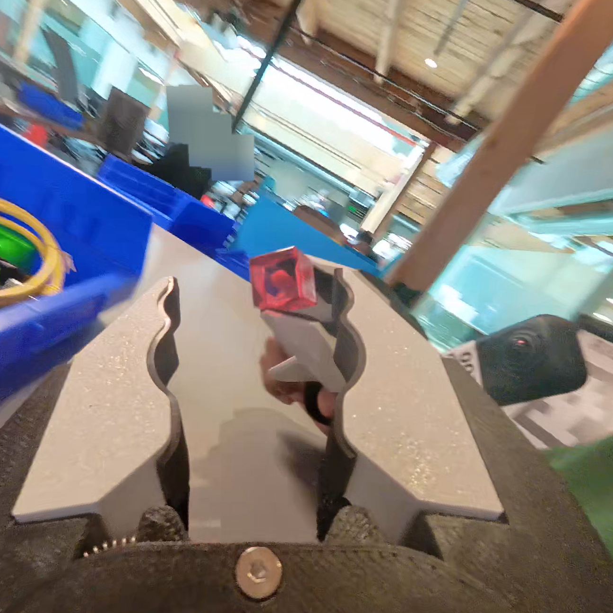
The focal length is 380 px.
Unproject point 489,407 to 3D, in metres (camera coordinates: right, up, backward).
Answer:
(0.037, -0.021, -0.084)

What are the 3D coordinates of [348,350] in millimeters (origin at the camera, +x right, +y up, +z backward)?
(10, -12, -104)

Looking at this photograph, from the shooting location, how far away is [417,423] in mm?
79

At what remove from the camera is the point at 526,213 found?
5.267 metres

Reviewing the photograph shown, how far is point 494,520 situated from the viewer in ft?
0.209

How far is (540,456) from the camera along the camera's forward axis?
75 millimetres

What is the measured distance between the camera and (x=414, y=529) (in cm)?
6.5

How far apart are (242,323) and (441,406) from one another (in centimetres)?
44.4

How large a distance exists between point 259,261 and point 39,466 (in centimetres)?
12.9

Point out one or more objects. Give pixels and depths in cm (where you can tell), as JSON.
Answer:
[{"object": "yellow cable", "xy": [0, 205]}, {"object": "cube", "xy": [282, 279], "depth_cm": 17.4}]

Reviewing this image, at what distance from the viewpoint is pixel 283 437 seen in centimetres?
32.0

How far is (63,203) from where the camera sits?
0.300m

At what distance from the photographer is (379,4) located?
4630 mm
